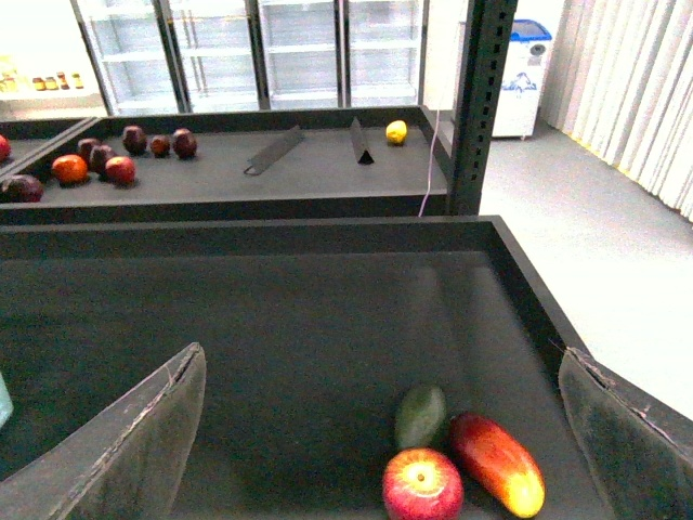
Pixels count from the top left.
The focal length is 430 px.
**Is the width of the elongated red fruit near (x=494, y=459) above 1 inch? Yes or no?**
Yes.

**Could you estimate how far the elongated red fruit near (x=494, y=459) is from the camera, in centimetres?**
45 centimetres.

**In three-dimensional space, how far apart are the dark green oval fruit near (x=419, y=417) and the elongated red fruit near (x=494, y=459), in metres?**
0.09 metres.

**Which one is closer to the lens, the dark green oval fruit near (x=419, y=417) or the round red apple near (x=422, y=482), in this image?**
The round red apple.

